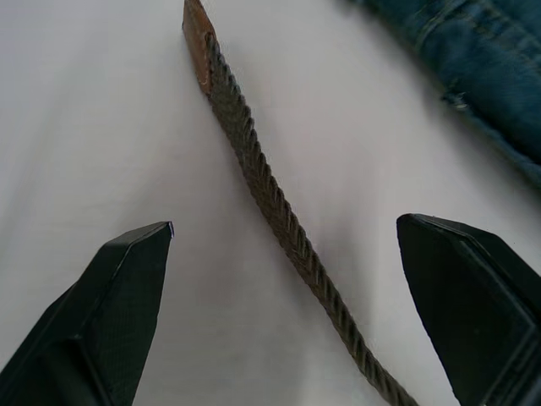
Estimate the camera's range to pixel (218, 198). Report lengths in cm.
13.5 centimeters.
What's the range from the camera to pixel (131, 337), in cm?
7.0 centimeters.
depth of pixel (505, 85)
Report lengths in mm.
154 millimeters.
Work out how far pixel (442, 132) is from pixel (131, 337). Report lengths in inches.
7.0 inches.
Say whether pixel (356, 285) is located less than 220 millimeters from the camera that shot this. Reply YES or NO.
YES.
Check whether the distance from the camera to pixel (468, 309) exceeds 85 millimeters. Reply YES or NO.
NO.
